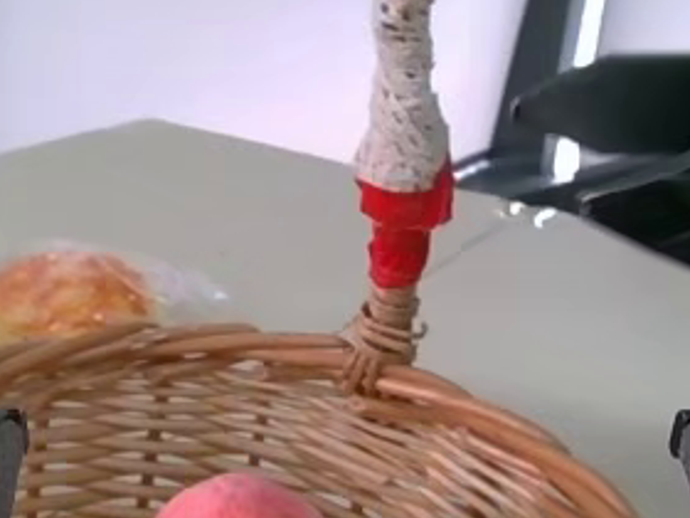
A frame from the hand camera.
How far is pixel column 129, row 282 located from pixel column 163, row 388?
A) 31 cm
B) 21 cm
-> B
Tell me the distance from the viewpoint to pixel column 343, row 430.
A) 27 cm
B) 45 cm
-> A
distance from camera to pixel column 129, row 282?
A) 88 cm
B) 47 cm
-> B
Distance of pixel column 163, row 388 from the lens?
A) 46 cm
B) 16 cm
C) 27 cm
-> C
